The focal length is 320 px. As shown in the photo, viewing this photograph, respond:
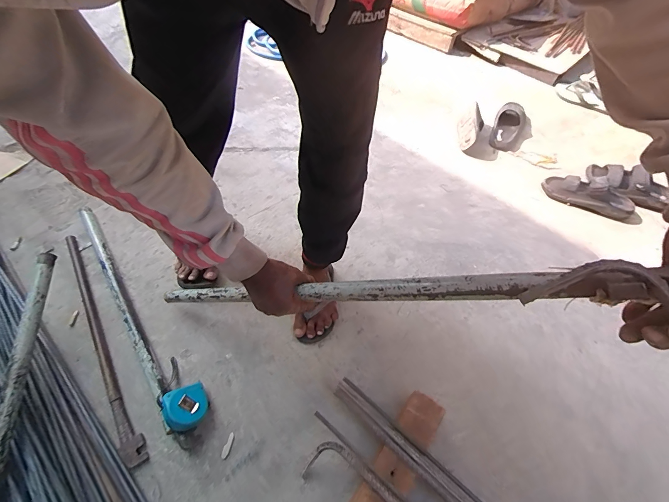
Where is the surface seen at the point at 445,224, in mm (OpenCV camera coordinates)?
(351, -85, 1017)

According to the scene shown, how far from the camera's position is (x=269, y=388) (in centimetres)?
69.7

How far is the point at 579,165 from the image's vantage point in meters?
1.267

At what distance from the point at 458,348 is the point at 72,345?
35.68 inches

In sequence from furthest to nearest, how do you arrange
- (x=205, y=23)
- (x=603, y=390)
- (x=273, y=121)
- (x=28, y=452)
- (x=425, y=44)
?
(x=425, y=44) > (x=273, y=121) > (x=603, y=390) > (x=28, y=452) > (x=205, y=23)

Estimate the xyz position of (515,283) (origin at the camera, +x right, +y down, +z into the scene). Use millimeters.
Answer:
(188, 34, 333)

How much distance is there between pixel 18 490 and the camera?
0.535 metres

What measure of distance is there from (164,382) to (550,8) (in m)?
2.417

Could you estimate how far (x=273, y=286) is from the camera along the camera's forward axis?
488 millimetres

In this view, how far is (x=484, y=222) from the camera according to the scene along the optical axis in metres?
1.032

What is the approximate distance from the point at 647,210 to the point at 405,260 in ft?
2.888

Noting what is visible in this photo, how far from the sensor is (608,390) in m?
0.718

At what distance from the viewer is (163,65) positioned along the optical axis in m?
0.493

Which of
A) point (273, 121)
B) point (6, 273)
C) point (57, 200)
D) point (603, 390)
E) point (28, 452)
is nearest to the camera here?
point (28, 452)

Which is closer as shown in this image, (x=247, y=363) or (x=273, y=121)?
(x=247, y=363)

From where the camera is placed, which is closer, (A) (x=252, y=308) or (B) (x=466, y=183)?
(A) (x=252, y=308)

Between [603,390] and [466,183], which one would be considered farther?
[466,183]

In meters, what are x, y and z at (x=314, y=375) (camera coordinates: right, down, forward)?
(-0.045, 0.276, 0.714)

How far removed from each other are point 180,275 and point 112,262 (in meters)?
0.217

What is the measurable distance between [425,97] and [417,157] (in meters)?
0.461

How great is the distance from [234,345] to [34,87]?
60.7 centimetres

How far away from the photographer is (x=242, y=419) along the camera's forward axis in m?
0.651

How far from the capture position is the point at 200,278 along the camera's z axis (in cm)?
81.9
